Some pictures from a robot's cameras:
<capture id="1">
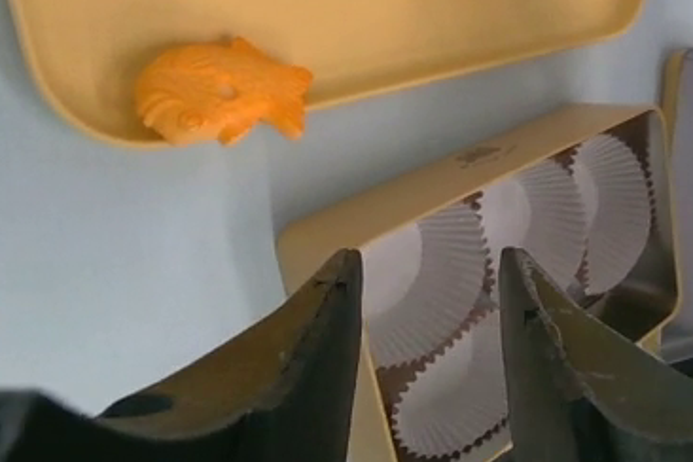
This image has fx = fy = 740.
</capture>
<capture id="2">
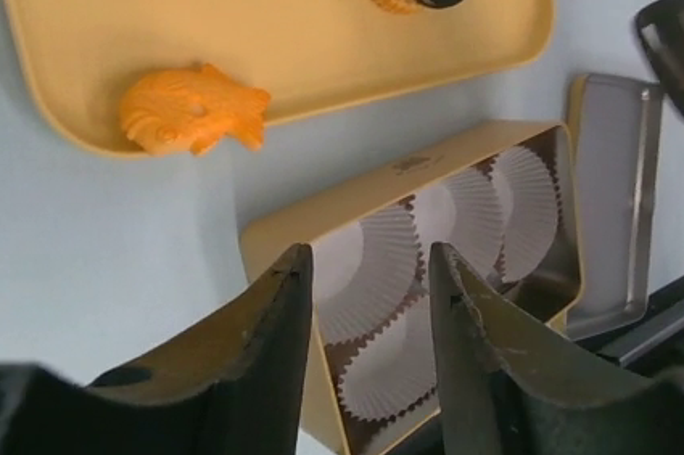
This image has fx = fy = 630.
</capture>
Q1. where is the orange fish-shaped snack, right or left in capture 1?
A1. Left.

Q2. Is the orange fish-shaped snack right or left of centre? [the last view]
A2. Left.

